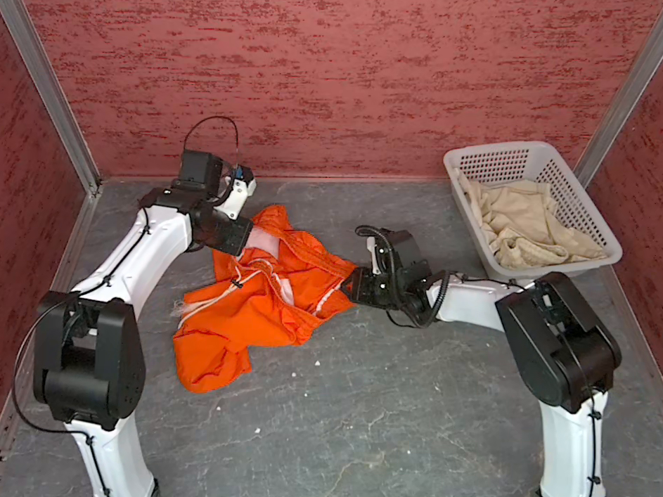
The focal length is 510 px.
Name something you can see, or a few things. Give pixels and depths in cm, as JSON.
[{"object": "beige shorts", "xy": [518, 221], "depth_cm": 110.9}, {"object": "white plastic laundry basket", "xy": [527, 214], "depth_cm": 111.2}]
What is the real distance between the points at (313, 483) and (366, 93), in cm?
74.6
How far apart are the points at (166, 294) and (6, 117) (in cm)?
44.1
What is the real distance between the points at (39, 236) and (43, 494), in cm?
50.2
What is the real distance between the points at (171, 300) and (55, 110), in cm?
47.5
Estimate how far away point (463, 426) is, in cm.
86.9
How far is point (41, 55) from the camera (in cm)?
99.7
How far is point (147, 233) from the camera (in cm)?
60.7
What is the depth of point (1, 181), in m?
0.926
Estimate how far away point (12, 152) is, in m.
0.953
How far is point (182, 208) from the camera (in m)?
0.656
